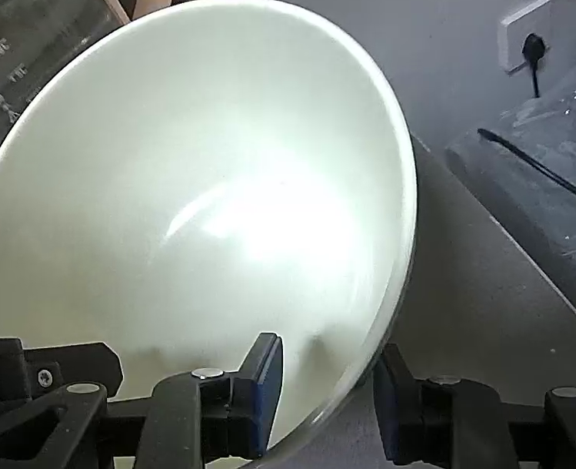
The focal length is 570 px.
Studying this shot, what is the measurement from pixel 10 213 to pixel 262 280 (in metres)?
0.089

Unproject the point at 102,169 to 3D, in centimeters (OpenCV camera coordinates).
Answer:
(-6.5, -2.2, 19.1)

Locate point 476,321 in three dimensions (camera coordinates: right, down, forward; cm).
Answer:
(8.2, 3.8, 23.8)

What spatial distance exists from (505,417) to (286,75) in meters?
0.121

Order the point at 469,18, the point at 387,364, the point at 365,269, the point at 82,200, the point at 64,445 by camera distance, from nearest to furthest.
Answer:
1. the point at 64,445
2. the point at 387,364
3. the point at 365,269
4. the point at 82,200
5. the point at 469,18

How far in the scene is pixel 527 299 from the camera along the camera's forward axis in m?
0.235

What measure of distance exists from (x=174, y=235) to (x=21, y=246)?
0.056 m

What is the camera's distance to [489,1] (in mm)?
595

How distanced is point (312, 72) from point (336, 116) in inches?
0.57

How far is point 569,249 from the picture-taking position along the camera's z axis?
48.8cm

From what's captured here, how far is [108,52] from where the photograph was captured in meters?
0.174

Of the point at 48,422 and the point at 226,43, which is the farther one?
the point at 226,43

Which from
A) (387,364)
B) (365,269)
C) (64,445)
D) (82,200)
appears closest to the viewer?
(64,445)

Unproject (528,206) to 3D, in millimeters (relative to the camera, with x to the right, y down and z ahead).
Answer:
(234, -26, 521)

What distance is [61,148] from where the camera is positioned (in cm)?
18.2

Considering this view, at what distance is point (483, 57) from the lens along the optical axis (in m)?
0.658

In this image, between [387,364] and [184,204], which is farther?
[184,204]

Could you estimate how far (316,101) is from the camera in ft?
0.545

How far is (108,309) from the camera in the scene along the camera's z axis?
0.193 m

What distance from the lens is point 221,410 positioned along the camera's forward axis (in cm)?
9.7

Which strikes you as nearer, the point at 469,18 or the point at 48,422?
the point at 48,422

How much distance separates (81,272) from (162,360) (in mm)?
42

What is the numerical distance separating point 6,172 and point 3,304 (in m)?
0.043
